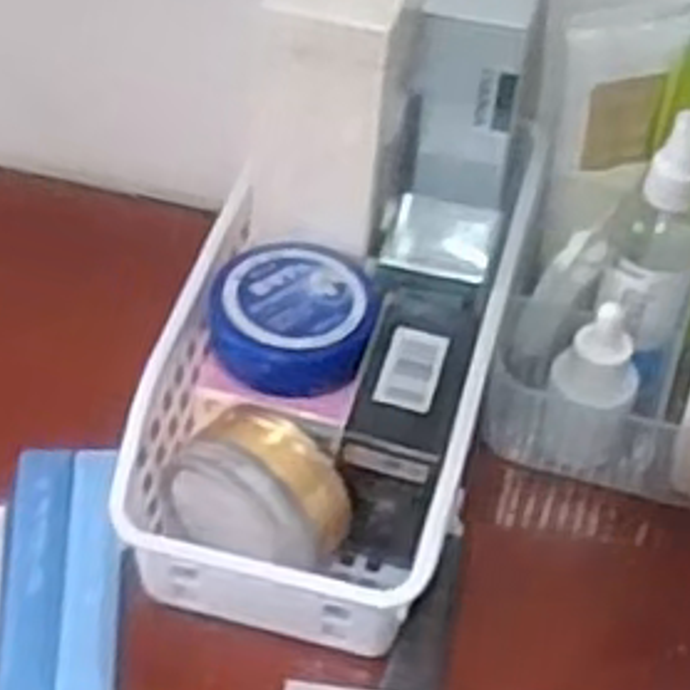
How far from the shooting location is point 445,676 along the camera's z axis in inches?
21.08

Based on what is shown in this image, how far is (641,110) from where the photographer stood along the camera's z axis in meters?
0.588

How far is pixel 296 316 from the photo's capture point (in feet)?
1.802

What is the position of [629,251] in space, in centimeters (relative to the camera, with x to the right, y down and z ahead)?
(11.5, -3.7, 58.9)

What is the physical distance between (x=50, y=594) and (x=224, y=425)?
9.4 cm

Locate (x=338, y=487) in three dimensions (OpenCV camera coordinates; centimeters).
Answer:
(-0.2, 5.4, 53.3)

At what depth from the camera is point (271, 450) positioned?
0.532 meters

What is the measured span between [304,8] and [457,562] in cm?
21.8

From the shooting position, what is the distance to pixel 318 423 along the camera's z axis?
0.540 metres

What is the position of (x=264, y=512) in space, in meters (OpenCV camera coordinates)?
(-0.030, 0.062, 0.519)

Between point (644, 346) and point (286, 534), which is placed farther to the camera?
point (644, 346)

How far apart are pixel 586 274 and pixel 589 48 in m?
0.090

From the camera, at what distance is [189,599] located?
1.778ft

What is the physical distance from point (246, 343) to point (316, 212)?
62mm

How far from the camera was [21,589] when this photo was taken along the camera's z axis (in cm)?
53.8

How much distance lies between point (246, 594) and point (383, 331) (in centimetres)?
11.4

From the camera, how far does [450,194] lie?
603 millimetres

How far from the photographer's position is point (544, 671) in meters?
0.543

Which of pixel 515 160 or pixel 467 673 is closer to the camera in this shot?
pixel 467 673

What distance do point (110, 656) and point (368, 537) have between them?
11.8cm

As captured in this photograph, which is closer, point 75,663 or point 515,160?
point 75,663
